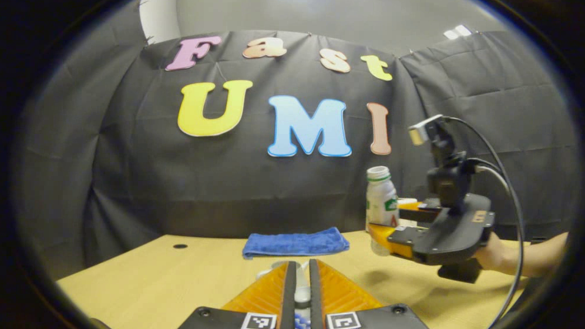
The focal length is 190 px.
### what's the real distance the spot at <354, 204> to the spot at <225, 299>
71.2 centimeters

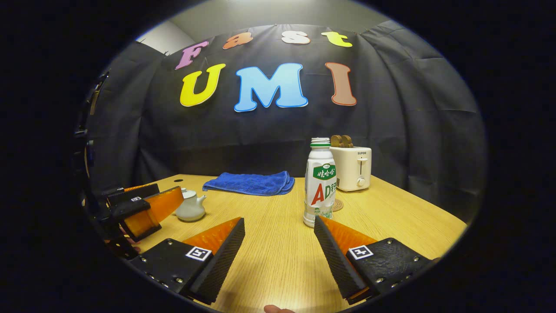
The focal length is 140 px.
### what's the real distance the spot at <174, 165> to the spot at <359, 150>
94.5 centimeters

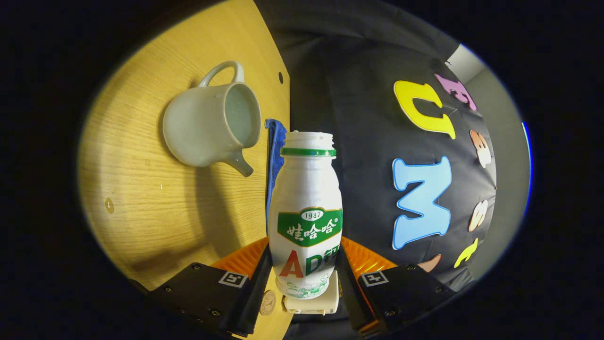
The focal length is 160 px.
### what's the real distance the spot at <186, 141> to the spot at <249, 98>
7.0 centimeters

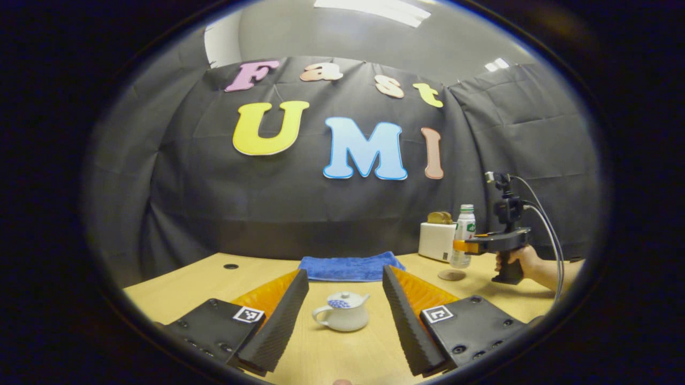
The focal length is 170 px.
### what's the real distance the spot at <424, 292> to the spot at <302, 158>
70.6 centimeters

